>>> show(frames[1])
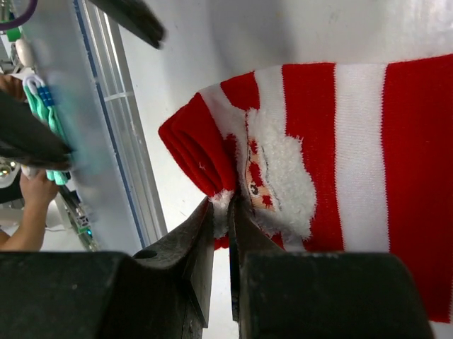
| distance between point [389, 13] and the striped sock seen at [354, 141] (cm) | 3.7 |
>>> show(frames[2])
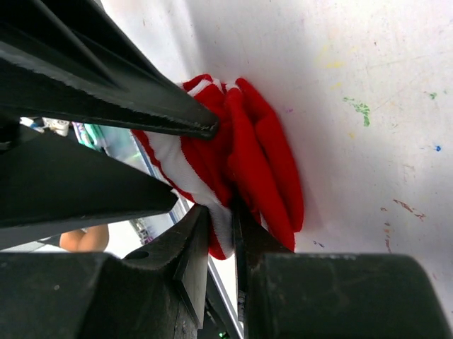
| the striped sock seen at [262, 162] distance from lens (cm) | 10.8 |
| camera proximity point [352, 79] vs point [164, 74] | point [352, 79] |
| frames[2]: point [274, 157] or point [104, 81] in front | point [104, 81] |
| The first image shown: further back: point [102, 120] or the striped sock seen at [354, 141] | point [102, 120] |
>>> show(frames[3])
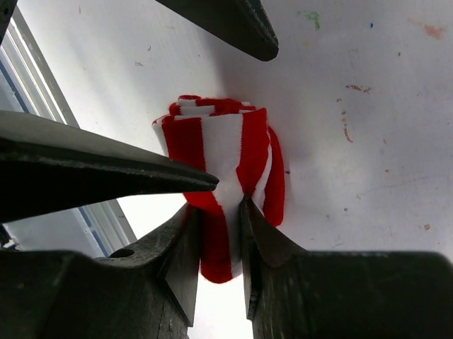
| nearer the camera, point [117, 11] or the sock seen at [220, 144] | sock seen at [220, 144] |
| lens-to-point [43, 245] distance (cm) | 48.9 |
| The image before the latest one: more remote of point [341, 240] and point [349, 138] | point [341, 240] |
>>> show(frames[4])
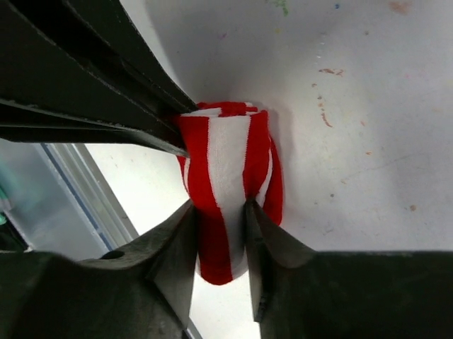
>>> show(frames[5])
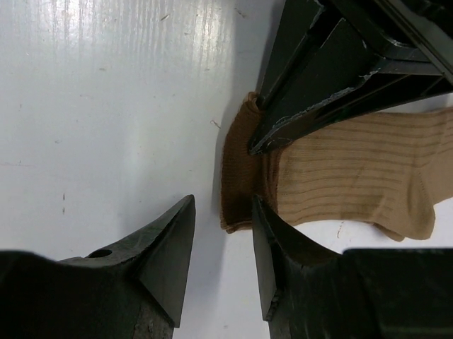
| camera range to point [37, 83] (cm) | 12.6 |
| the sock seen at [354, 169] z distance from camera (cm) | 18.7 |
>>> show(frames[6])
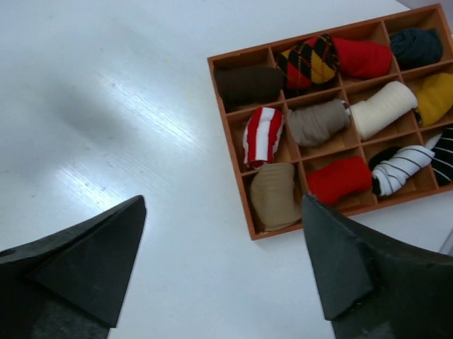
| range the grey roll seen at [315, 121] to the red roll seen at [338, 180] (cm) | 8.5 |
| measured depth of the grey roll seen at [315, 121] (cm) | 37.6 |
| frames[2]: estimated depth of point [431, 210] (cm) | 7.4 |
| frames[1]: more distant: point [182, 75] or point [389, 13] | point [182, 75] |
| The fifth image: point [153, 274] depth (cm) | 7.5 |
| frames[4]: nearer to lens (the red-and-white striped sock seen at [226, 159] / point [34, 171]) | red-and-white striped sock seen at [226, 159] |
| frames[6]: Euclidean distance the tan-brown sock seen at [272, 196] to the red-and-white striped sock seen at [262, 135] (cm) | 8.2 |
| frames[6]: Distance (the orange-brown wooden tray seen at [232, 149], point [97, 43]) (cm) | 28.9 |
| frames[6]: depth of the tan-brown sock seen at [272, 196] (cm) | 36.0 |
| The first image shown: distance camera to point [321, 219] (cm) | 10.4 |
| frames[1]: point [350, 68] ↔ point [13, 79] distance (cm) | 74.3 |
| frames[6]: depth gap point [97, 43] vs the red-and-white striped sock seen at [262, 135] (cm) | 7.3 |
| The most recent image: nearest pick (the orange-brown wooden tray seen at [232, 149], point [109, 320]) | point [109, 320] |
